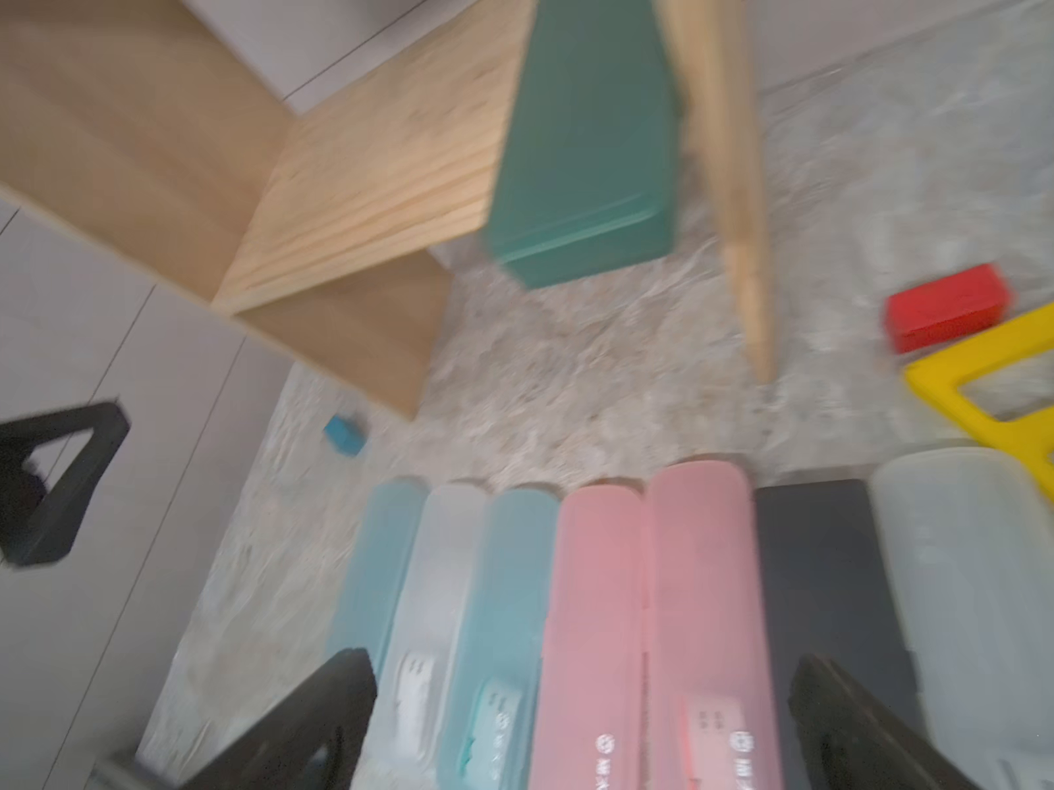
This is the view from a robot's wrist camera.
How broad is the red block at (956, 305)? Answer in a sentence.
It's about 0.04 meters across.

Is the red block at (956, 305) or the light teal case at (487, 731) the nearer one? Answer in a sentence.
The red block sits closer.

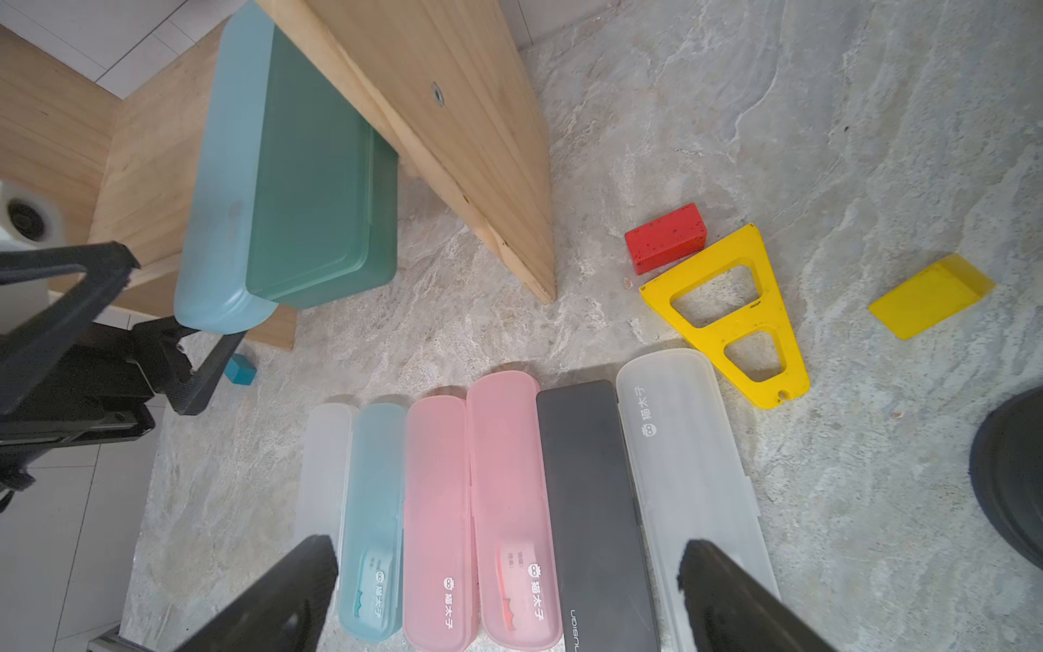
Is the yellow triangular block at (740, 250) or the pink pencil case at (440, 576) the nearer one? Answer in a sentence.
The yellow triangular block sits closer.

